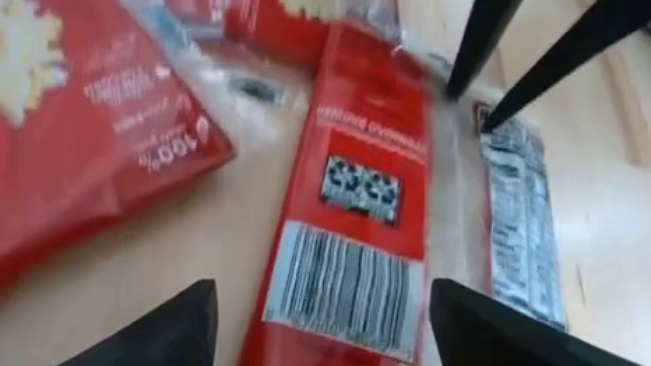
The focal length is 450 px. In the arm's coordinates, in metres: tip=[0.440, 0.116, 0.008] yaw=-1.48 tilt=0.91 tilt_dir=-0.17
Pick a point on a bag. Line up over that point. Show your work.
Bag: at (342, 256)
Spot straight below the gripper: (322, 301)
Offset right in the picture ≈ 0.006 m
Offset up in the picture ≈ 0.012 m
Picture right, in the arm's axes = (cos(yaw), sin(yaw)) = (cos(-1.48), sin(-1.48)) = (0.091, -0.996)
Picture up, in the arm's axes = (-sin(yaw), cos(yaw)) = (0.996, 0.091)
Move = offset right × picture right + offset up × picture up = 0.006 × (0.091, -0.996) + 0.012 × (0.996, 0.091) = (0.012, -0.005) m
New position = tip + move = (0.440, 0.116) + (0.012, -0.005) = (0.452, 0.111) m
Length of the move = √(0.012² + (-0.005)²) = 0.013 m
Lined up already (within 0.02 m)? 0.013 < 0.02, so yes
